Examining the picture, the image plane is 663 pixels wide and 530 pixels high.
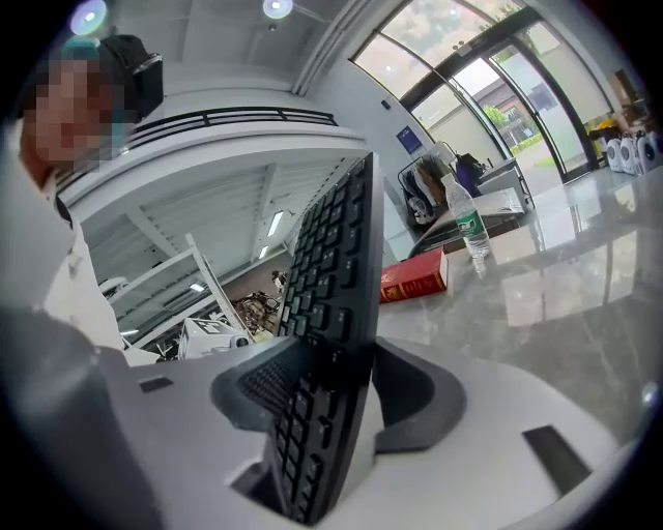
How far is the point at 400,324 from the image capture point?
0.316 m

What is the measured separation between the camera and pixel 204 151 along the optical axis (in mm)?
1149

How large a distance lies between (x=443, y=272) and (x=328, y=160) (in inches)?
138.88

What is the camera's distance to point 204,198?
6.167ft

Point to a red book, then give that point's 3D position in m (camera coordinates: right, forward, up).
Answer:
(414, 276), at (0.206, 0.370, -0.039)

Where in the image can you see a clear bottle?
(471, 231)

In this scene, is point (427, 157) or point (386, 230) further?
point (386, 230)

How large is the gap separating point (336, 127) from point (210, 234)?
3.257 m

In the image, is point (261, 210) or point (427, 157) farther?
point (261, 210)

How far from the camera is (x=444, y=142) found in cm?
171.6

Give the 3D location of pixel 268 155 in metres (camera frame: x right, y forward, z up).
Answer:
(-0.804, 1.649, 1.316)

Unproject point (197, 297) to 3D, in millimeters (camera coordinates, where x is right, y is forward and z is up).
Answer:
(-5061, 4664, -1347)

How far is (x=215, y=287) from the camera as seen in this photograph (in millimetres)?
1058

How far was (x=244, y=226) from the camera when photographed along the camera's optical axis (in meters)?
3.495

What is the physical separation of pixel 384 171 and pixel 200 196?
3.272 meters

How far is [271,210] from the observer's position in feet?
11.955

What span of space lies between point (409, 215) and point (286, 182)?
2.491 meters

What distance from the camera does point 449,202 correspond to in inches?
13.28

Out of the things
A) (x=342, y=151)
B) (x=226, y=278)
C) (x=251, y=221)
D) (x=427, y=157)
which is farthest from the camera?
(x=226, y=278)
